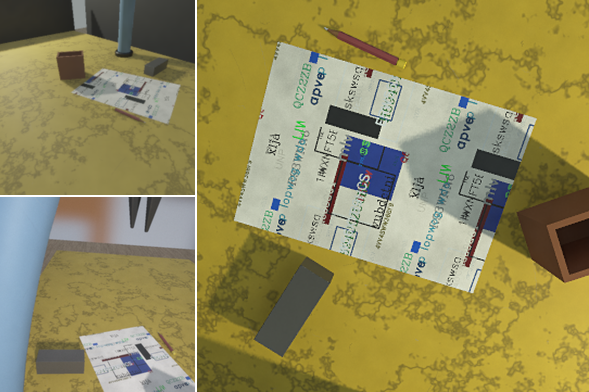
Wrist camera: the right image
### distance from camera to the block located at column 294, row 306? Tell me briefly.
Around 440mm.

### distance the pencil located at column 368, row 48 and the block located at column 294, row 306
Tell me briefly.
approx 295mm

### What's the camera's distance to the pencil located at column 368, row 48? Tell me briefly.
Approximately 443mm.

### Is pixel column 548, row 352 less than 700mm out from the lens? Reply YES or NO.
YES

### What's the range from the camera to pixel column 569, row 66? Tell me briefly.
Estimated at 458mm.

